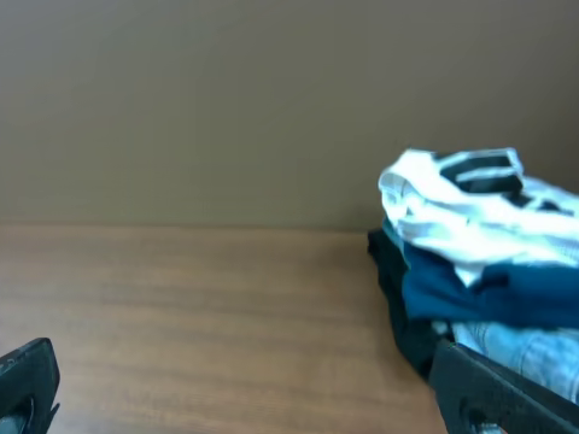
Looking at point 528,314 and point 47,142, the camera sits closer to point 528,314.
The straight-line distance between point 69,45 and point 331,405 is 60.5 cm.
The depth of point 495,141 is 55.5 cm.
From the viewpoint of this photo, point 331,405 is 32.7 cm away.
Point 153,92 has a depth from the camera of 57.8 cm.
